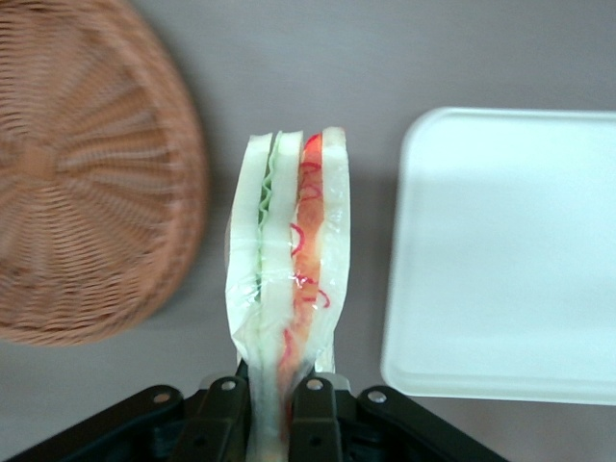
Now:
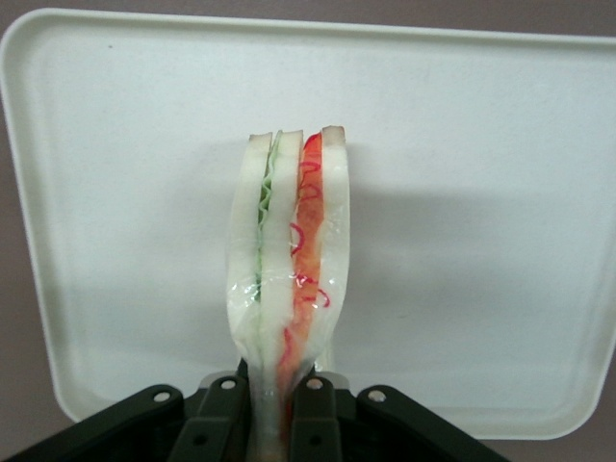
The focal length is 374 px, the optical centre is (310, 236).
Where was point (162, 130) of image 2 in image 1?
[498, 182]
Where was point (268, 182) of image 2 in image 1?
moved
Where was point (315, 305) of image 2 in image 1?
moved
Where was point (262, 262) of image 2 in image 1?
moved
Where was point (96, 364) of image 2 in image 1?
[407, 345]
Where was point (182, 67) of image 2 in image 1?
[522, 139]
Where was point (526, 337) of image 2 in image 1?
out of view
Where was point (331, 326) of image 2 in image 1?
moved
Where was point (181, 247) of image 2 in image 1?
[491, 263]
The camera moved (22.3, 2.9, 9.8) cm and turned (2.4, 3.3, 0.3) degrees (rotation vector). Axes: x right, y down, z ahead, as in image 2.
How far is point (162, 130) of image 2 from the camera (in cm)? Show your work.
Match in image 1: (498, 182)
Lens distortion: small
Corrected for the turn = (498, 182) rotated by (-2.4, -3.3, -0.3) degrees = (471, 198)
Disparity in x = 471 - 162 = 309 px
Pixels from centre = 471 - 310 = 161 px
Depth = (focal length * move right - pixels from centre * move ahead) / disparity = (374 * 22.3 - 161 * 9.8) / 309 = (8340.2 - 1577.8) / 309 = 6762.4 / 309 = 21.9 cm
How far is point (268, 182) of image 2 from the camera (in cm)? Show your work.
Match in image 1: it moved, so can't triangulate
Depth by eye: about 16.5 cm
